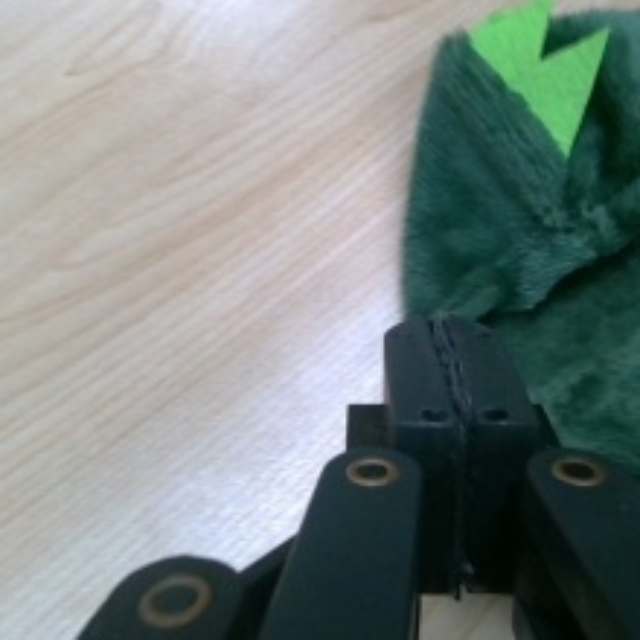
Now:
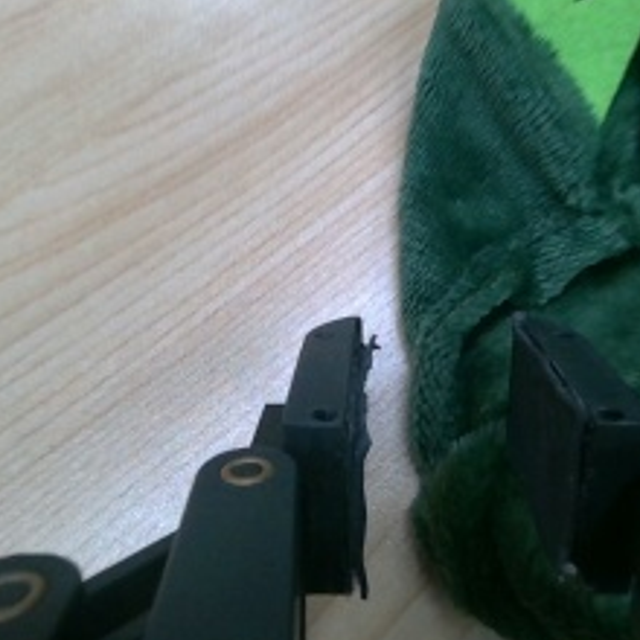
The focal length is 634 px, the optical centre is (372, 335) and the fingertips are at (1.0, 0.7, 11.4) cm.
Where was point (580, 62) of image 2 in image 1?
[546, 109]
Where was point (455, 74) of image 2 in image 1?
[447, 125]
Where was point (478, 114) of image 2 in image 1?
[468, 156]
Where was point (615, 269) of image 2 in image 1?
[578, 285]
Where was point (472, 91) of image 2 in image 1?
[462, 138]
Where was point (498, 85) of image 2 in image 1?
[482, 132]
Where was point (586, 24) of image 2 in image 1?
[549, 79]
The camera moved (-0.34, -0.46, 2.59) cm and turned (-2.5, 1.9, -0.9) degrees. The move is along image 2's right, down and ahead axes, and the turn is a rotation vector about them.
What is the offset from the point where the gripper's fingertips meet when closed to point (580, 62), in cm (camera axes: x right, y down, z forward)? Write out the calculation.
Match in image 1: (546, 109)
Lens distortion: small
Without the rotation = (546, 109) rotated by (2.5, -1.9, 0.9) degrees = (530, 82)
Disparity in x = 530 - 580 = -50 px
Pixels from centre = 530 - 372 = 158 px
Depth = (focal length · move right - pixels from centre · move ahead) / disparity = (634 · (-0.34) - 158 · 2.59) / (-50) = (-215.56 - 409.22) / (-50) = -624.78 / (-50) = 12.5 cm
Right of the camera = (x - centre x) · depth / focal length = (580 - 372) · 12.5 / 634 = 4.1 cm
Down from the camera = (y - centre y) · depth / focal length = (62 - 335) · 12.5 / 634 = -5.4 cm
From the fingertips = (right, down, depth) - fingertips = (4.1, -5.4, 12.5) - (1.0, 0.7, 11.4) = (3.1, -6.1, 1.1) cm
Between the fingers? no
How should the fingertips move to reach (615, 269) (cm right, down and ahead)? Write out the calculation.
Match in image 1: (578, 285)
Lens distortion: small
Without the rotation = (578, 285) rotated by (2.5, -1.9, 0.9) degrees = (557, 261)
Disparity in x = 557 - 615 = -58 px
Pixels from centre = 557 - 372 = 185 px
Depth = (focal length · move right - pixels from centre · move ahead) / disparity = (634 · (-0.34) - 185 · 2.59) / (-58) = (-215.56 - 479.15) / (-58) = -694.71 / (-58) = 12.0 cm
Right of the camera = (x - centre x) · depth / focal length = (615 - 372) · 12.0 / 634 = 4.6 cm
Down from the camera = (y - centre y) · depth / focal length = (269 - 335) · 12.0 / 634 = -1.2 cm
From the fingertips = (right, down, depth) - fingertips = (4.6, -1.2, 12.0) - (1.0, 0.7, 11.4) = (3.6, -1.9, 0.6) cm
Between the fingers? maybe
